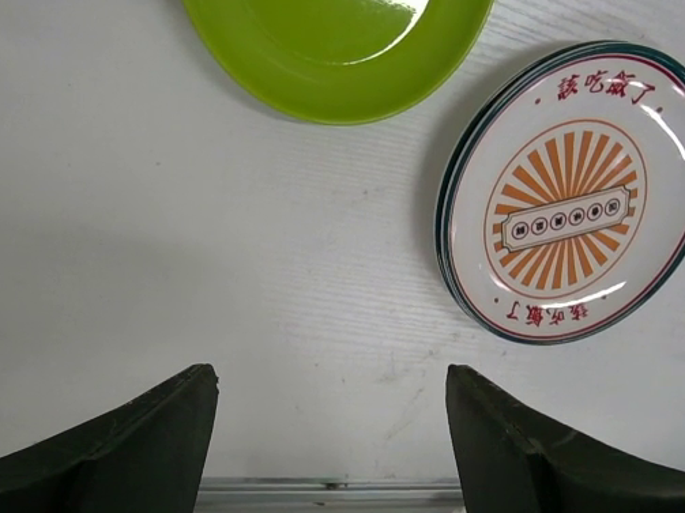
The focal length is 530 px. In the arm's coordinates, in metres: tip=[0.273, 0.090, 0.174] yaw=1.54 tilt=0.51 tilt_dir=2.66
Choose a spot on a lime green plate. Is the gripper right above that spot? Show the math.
Lime green plate: pixel (338, 45)
Where the gripper would land: (267, 224)
Gap right in the picture ≈ 0.040 m
Gap up in the picture ≈ 0.088 m
Picture right, in the arm's axes = (cos(yaw), sin(yaw)) = (cos(1.54), sin(1.54)) = (0.031, 1.000)
Picture up, in the arm's axes = (-sin(yaw), cos(yaw)) = (-1.000, 0.031)
Move = gap right × picture right + gap up × picture up = 0.040 × (0.031, 1.000) + 0.088 × (-1.000, 0.031) = (-0.087, 0.043) m
New position = tip + move = (0.273, 0.090) + (-0.087, 0.043) = (0.186, 0.133) m
Length of the move = √((-0.087)² + 0.043²) = 0.097 m
Lined up (within 0.02 m)? 0.097 ≥ 0.02, so no
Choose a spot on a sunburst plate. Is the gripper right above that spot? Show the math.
Sunburst plate: pixel (574, 191)
Where the gripper would land: (267, 224)
Gap right in the picture ≈ 0.184 m
Gap up in the picture ≈ 0.010 m
Picture right, in the arm's axes = (cos(yaw), sin(yaw)) = (cos(1.54), sin(1.54)) = (0.031, 1.000)
Picture up, in the arm's axes = (-sin(yaw), cos(yaw)) = (-1.000, 0.031)
Move = gap right × picture right + gap up × picture up = 0.184 × (0.031, 1.000) + 0.010 × (-1.000, 0.031) = (-0.004, 0.184) m
New position = tip + move = (0.273, 0.090) + (-0.004, 0.184) = (0.269, 0.274) m
Length of the move = √((-0.004)² + 0.184²) = 0.184 m
Lined up (within 0.02 m)? 0.184 ≥ 0.02, so no
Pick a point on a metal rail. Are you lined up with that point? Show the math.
Metal rail: pixel (317, 501)
Where the gripper would land: (267, 224)
Gap right in the picture ≈ 0.023 m
Gap up in the picture ≈ -0.218 m
Picture right, in the arm's axes = (cos(yaw), sin(yaw)) = (cos(1.54), sin(1.54)) = (0.031, 1.000)
Picture up, in the arm's axes = (-sin(yaw), cos(yaw)) = (-1.000, 0.031)
Move = gap right × picture right + gap up × picture up = 0.023 × (0.031, 1.000) + (-0.218) × (-1.000, 0.031) = (0.219, 0.016) m
New position = tip + move = (0.273, 0.090) + (0.219, 0.016) = (0.492, 0.106) m
Length of the move = √(0.219² + 0.016²) = 0.220 m
Lined up (within 0.02 m)? 0.220 ≥ 0.02, so no
